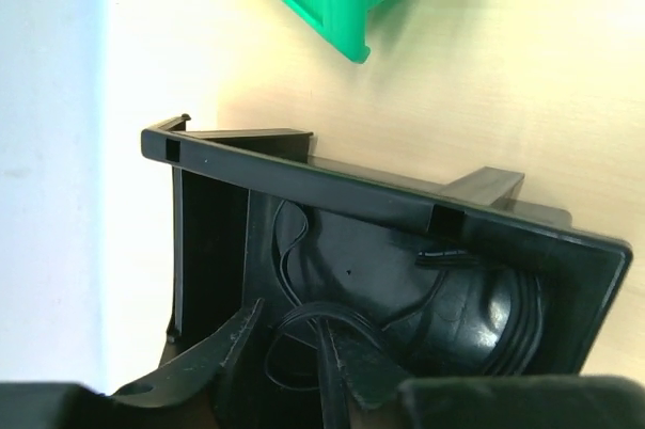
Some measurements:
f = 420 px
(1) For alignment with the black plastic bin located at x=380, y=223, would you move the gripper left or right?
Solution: right
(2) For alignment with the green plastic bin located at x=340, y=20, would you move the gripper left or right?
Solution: right
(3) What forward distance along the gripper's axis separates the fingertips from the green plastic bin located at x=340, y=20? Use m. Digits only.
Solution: 0.061
